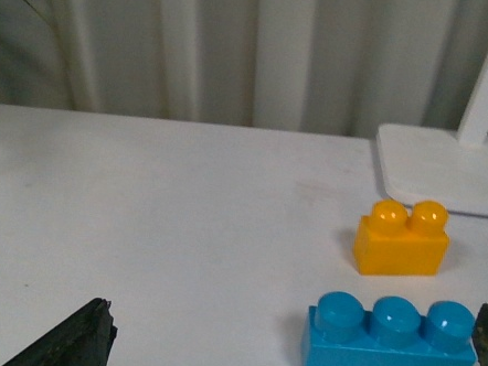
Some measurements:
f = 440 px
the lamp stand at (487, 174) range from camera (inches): 18.7
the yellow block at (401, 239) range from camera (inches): 13.3
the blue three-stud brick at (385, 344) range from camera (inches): 9.9
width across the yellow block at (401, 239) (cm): 7.1
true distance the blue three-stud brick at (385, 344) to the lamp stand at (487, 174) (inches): 12.4
